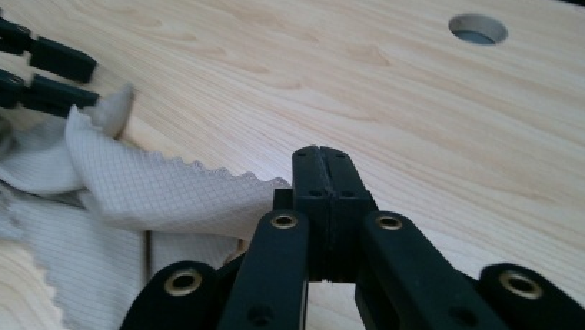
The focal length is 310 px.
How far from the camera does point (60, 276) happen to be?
0.167m

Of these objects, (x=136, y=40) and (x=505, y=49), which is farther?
(x=136, y=40)

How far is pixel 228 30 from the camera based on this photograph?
0.291 metres

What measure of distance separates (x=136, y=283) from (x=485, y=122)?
0.241 m

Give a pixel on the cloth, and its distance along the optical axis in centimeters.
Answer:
[153, 192], 14.2 centimeters

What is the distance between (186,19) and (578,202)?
342 mm

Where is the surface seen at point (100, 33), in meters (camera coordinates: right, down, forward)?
(-0.186, -0.128, 0.298)

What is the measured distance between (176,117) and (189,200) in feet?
0.387

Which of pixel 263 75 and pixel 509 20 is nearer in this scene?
pixel 263 75

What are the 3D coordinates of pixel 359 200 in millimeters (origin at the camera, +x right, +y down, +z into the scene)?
(17, 9, 79)

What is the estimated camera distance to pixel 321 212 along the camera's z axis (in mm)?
80

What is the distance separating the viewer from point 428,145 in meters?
0.206

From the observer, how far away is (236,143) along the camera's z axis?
0.214 m

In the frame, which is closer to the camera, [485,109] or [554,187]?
[554,187]

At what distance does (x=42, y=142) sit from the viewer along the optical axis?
221 mm

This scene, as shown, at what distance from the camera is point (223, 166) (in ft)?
0.666

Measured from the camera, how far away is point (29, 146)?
8.65 inches

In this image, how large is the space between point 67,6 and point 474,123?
41.0cm
